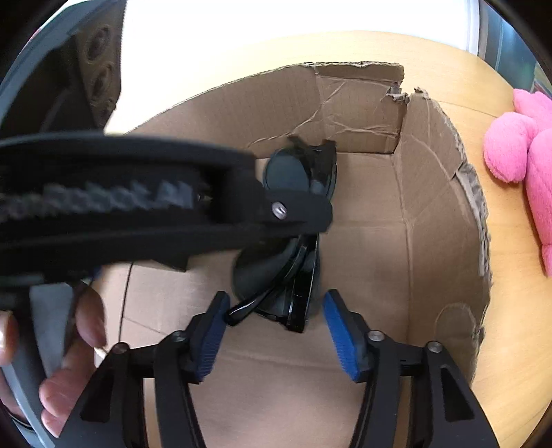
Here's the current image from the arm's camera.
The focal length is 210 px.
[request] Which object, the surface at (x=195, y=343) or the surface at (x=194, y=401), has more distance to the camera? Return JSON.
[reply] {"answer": "surface at (x=194, y=401)"}
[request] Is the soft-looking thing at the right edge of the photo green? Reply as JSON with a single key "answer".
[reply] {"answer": "no"}
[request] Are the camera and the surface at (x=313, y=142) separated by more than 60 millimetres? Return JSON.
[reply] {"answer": true}
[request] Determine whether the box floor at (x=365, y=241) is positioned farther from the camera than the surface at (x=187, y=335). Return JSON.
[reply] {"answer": true}
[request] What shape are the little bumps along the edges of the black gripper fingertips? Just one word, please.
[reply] Round
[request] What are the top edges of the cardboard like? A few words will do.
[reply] Rough, torn and uneven
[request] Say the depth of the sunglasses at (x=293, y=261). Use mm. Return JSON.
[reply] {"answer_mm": 107}
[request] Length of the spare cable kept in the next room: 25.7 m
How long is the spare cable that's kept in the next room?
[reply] The spare cable is 25.7 m long.
